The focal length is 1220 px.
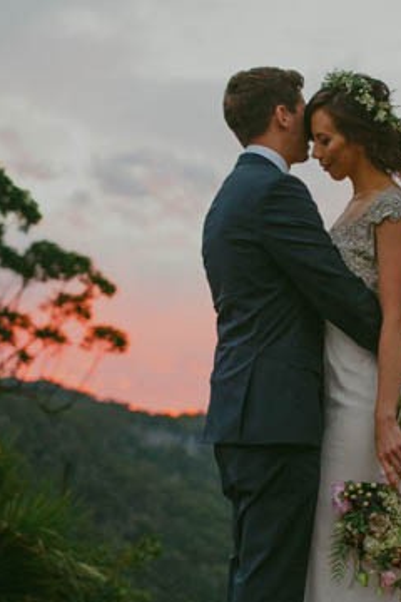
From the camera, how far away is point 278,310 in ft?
12.6

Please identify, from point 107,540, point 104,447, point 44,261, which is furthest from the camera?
point 104,447

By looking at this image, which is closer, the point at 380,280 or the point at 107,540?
the point at 380,280

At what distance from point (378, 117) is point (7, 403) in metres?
31.9

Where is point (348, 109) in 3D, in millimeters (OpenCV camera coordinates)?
(488, -629, 4020)

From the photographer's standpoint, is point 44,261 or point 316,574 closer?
point 316,574

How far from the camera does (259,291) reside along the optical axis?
12.7 ft

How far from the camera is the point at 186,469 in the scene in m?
48.7

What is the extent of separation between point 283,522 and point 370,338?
2.09 feet

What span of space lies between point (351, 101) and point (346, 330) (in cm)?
78

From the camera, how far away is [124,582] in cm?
900

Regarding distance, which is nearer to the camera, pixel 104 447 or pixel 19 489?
pixel 19 489

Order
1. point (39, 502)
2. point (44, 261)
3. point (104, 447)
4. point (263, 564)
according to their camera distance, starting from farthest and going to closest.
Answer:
point (104, 447) → point (44, 261) → point (39, 502) → point (263, 564)

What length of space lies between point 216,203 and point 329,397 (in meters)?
0.74

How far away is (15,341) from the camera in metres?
14.1

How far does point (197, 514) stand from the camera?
36057 mm

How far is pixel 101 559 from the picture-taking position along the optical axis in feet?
29.6

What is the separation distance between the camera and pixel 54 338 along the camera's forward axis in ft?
46.1

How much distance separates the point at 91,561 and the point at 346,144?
557cm

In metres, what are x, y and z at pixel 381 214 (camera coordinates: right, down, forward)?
(0.58, -0.28, 3.89)

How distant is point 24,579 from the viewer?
8102mm

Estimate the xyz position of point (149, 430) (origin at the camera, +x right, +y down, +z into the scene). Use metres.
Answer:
(-2.17, 5.57, 52.61)

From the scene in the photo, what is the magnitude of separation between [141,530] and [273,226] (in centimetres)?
2803
